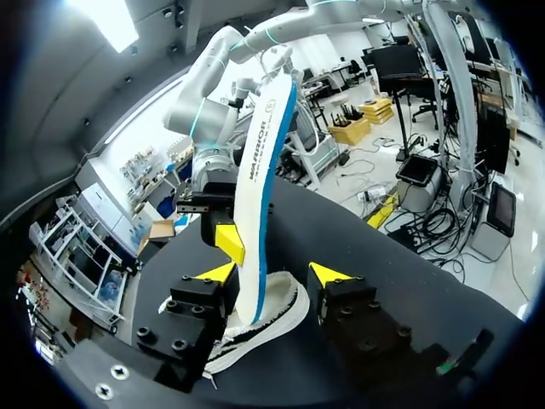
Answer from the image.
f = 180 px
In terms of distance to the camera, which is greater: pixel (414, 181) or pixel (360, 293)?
Pixel (414, 181)
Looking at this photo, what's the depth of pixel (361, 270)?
Approx. 216 mm
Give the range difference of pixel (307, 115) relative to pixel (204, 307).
Approx. 1725 mm
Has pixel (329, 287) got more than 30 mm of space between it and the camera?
Yes
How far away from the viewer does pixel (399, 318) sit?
Approx. 137 mm
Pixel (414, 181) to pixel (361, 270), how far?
Approx. 798 mm
